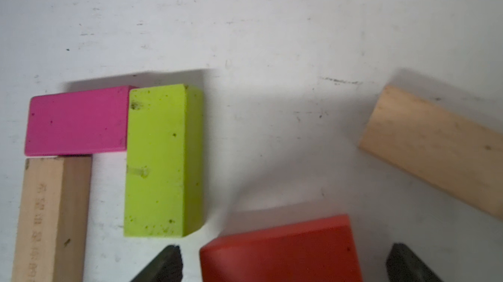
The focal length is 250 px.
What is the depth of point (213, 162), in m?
0.12
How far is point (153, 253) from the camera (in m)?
0.12
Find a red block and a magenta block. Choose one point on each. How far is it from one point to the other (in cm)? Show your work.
Red block: at (283, 275), depth ~ 9.2 cm
Magenta block: at (76, 123), depth ~ 12.0 cm
Gap in the image plane ~ 11.1 cm
Depth gap = 12.0 - 9.2 = 2.8 cm
Straight-line distance = sqrt(gap in the image plane**2 + depth gap**2) = sqrt(11.1**2 + 2.8**2) = 11.4 cm
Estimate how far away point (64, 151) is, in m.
0.12
